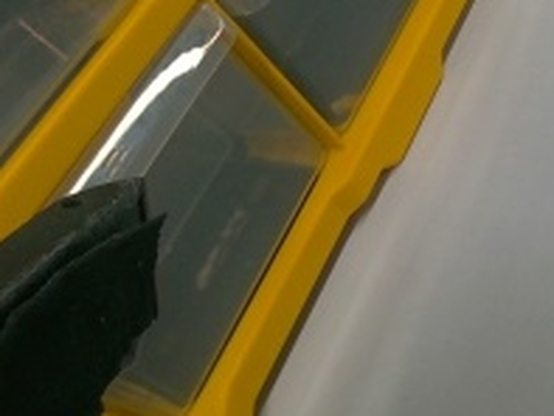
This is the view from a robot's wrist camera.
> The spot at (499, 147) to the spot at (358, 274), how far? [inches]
about 2.9 in
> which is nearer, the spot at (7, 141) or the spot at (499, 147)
the spot at (7, 141)
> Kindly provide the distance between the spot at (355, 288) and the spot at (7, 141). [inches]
about 5.0 in
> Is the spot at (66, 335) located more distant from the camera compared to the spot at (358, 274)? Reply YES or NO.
NO
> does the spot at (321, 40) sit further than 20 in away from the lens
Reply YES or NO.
NO
